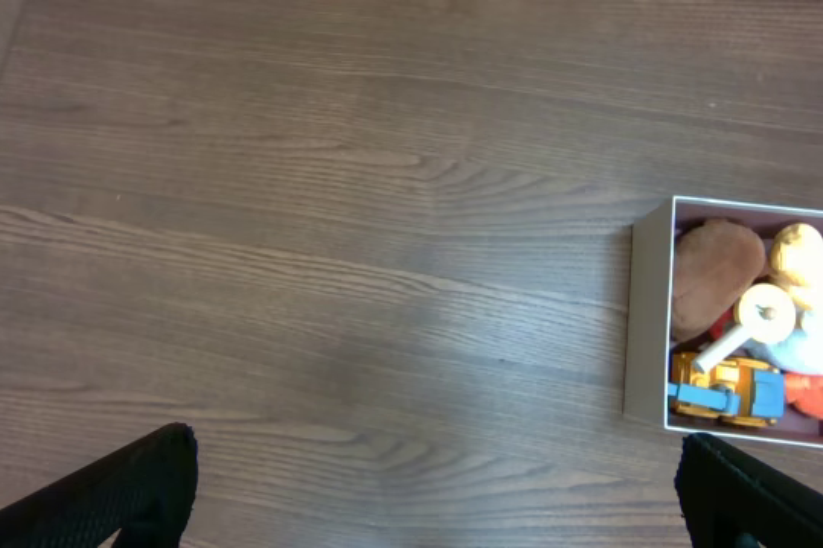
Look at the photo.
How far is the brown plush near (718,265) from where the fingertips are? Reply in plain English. The brown plush near (718,265) is 40 centimetres away.
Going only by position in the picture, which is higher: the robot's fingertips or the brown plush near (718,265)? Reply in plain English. The brown plush near (718,265) is higher in the picture.
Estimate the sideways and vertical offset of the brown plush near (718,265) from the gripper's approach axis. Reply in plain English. Move the gripper 24 centimetres to the right and 11 centimetres down.
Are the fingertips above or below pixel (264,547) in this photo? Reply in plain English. In the photo, the fingertips are above pixel (264,547).
